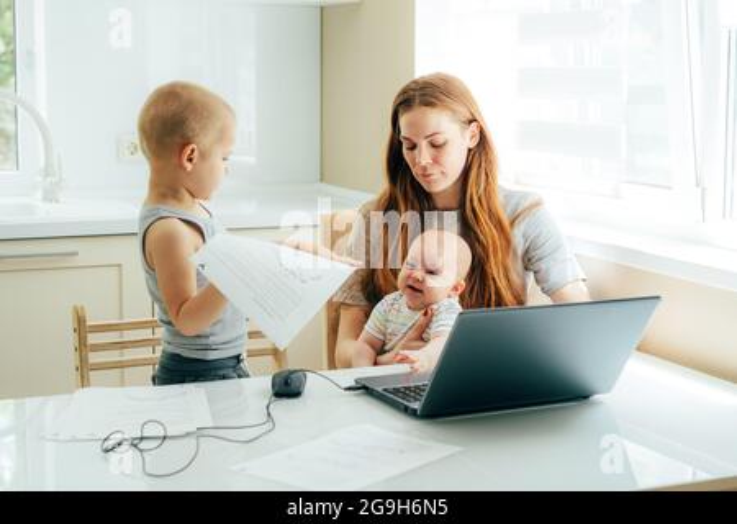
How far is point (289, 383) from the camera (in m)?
1.974
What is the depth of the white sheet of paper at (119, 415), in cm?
186.1
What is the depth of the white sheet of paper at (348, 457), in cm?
165.1
